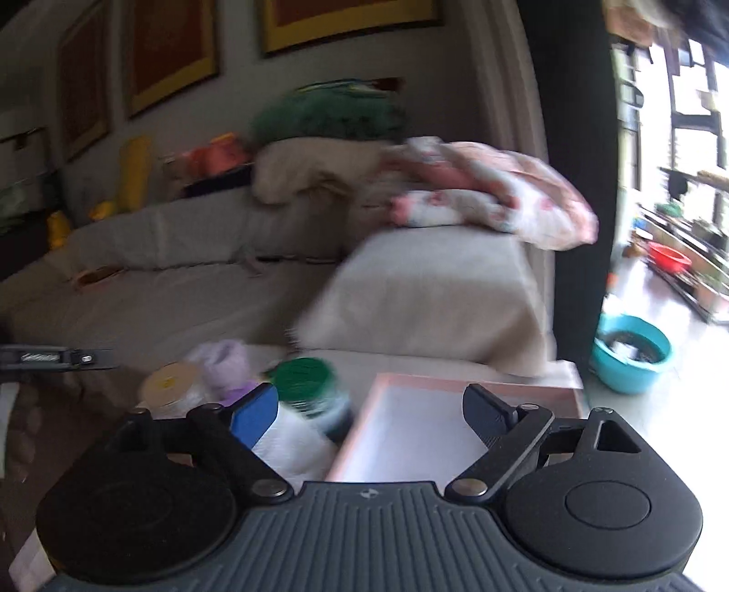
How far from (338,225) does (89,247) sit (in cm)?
156.5

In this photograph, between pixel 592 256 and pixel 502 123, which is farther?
pixel 592 256

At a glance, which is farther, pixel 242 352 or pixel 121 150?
pixel 121 150

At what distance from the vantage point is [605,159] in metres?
0.670

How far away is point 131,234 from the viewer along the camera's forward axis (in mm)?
1296

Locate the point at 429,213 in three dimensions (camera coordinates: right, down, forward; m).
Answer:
(0.095, -0.150, 0.518)

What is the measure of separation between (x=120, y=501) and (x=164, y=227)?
148.4 cm

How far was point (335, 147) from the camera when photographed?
89.2cm

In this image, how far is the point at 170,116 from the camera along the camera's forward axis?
120.7 centimetres

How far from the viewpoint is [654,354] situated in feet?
3.157

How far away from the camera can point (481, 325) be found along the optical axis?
1.257 feet

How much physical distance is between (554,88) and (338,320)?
745mm

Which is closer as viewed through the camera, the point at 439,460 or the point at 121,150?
the point at 439,460

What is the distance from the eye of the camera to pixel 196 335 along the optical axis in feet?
2.348

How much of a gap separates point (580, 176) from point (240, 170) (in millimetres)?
1045

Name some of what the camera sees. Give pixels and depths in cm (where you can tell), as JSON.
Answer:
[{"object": "floral blanket", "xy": [483, 191], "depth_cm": 49.4}, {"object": "green-lidded jar", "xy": [303, 378], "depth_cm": 31.9}, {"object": "white roll", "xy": [292, 437], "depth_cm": 28.1}, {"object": "pink-rimmed box", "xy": [410, 437], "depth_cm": 33.4}, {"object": "grey sofa", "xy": [182, 292], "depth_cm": 95.2}, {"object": "teal basin", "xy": [631, 353]}]

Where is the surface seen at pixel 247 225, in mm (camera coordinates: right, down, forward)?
(-421, -286, 1102)

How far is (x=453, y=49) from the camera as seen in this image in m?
0.866
